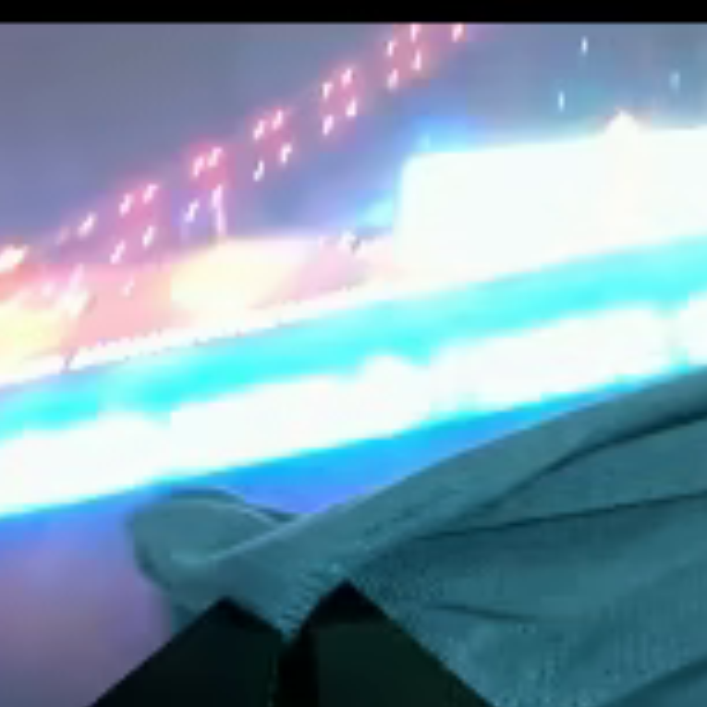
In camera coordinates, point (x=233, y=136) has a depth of 15.9 inches.
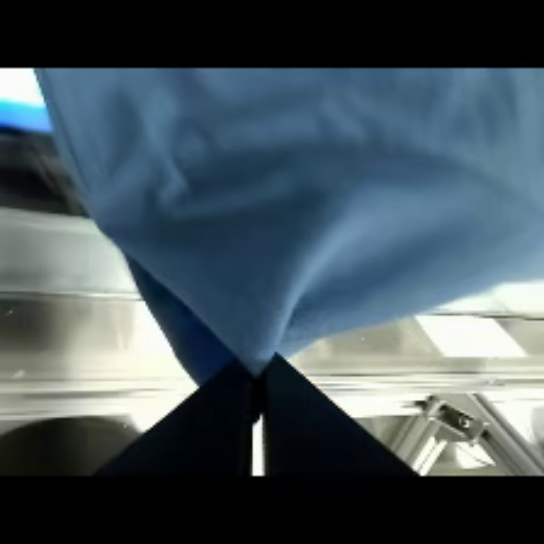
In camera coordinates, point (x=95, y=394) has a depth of 11.9 inches.
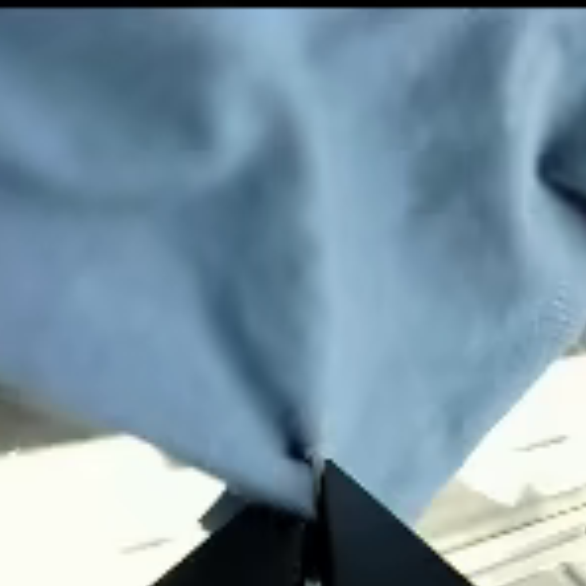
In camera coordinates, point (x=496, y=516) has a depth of 12.9 inches.
